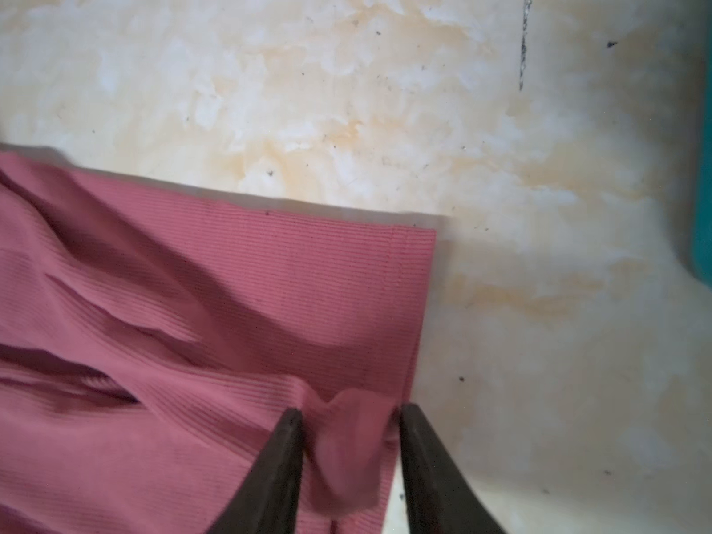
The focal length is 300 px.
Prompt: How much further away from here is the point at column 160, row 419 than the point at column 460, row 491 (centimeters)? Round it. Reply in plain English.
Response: The gap is 5 centimetres.

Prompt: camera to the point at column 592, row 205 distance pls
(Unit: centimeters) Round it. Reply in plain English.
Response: I'd estimate 13 centimetres.

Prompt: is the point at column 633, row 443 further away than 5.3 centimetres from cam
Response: yes

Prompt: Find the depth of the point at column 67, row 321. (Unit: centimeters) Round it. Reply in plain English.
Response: 13 centimetres.

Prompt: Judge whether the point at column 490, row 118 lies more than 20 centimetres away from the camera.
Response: no

